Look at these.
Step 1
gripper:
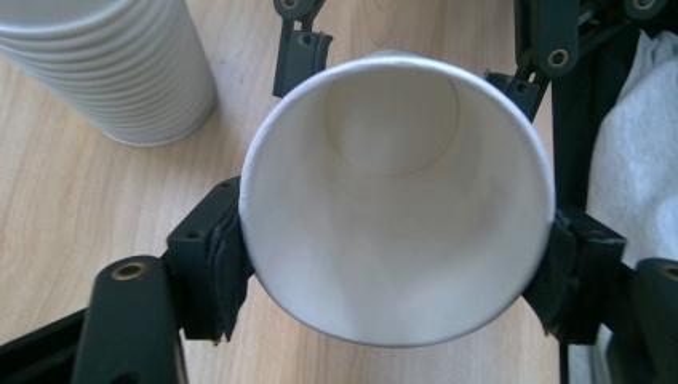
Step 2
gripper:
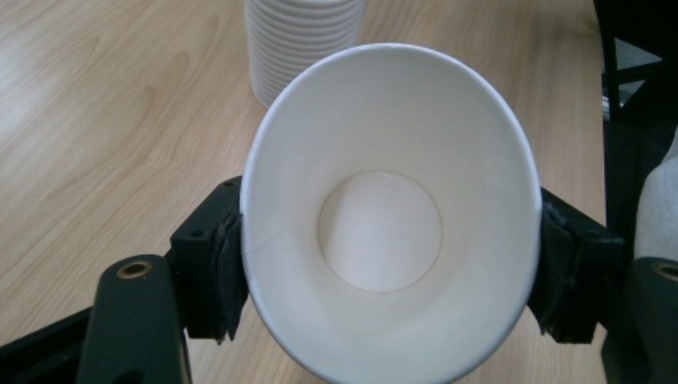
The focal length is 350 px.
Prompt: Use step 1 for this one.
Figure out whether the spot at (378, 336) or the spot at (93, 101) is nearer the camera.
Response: The spot at (378, 336)

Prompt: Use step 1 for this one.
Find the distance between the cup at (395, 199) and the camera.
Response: 13.5 cm

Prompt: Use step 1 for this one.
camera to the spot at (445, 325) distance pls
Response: 8.6 cm

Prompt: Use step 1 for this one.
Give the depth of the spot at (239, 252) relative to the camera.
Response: 8.1 cm

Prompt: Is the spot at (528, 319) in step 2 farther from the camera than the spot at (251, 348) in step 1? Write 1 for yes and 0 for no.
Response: 1

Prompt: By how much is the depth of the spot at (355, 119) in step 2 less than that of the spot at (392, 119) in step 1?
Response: 3.2 cm

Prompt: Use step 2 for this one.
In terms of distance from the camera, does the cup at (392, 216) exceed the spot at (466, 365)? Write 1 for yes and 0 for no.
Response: 1

